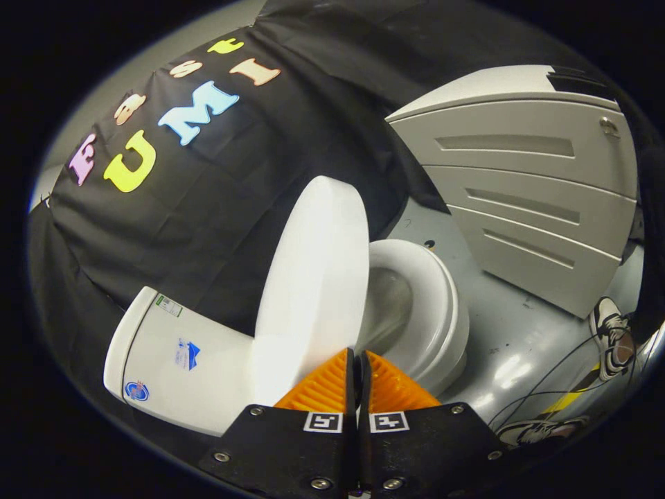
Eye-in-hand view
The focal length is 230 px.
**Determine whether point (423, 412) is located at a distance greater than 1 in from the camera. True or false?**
True.

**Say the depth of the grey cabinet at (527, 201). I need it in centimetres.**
20 cm.

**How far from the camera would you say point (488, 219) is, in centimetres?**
32 cm.

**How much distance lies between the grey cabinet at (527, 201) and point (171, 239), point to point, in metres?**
1.14 m.

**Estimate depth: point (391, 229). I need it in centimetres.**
106 cm.

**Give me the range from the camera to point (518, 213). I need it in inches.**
9 in.

